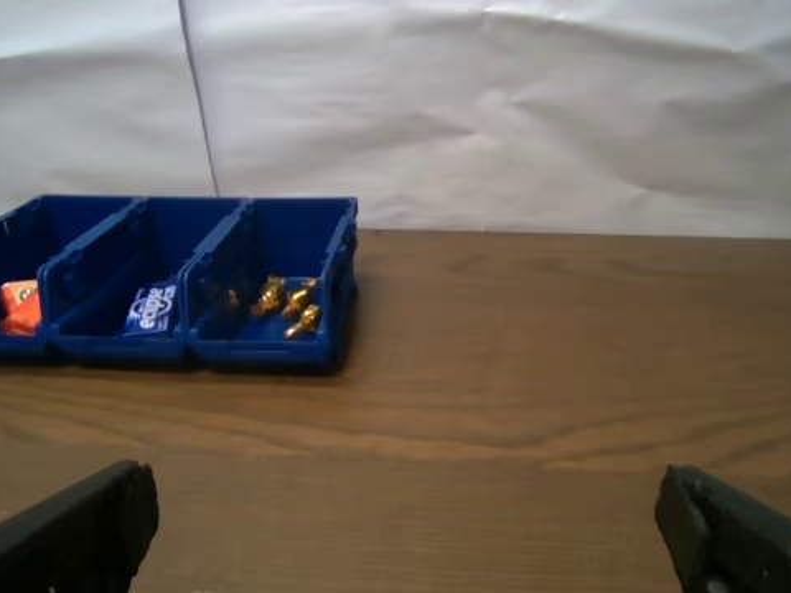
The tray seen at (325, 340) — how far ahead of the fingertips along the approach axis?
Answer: 24.1 cm.
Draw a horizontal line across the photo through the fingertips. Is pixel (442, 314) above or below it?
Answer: Above.
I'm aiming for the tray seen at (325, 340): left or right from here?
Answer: Left.
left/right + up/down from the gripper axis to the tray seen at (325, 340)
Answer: Left: 6.5 cm; down: 12.6 cm.
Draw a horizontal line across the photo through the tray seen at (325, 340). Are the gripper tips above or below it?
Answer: Below.
